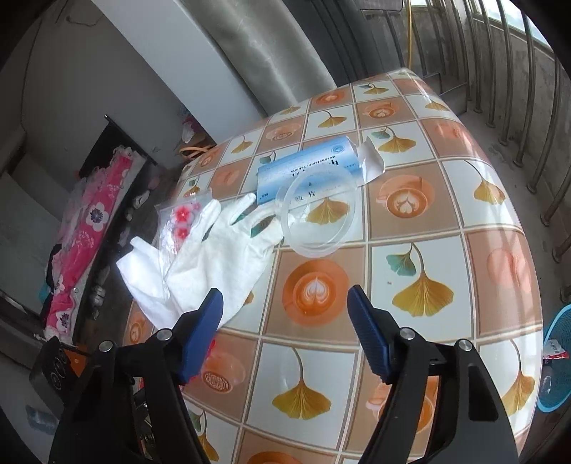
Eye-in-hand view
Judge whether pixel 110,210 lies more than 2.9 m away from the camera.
No.
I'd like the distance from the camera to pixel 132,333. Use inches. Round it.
Approximately 11 in.
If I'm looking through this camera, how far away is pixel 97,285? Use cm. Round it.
Approximately 153 cm.
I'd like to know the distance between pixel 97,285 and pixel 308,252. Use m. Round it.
Approximately 2.30 m.
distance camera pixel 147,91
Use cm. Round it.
Approximately 124 cm.
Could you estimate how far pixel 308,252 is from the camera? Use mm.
Approximately 228 mm.
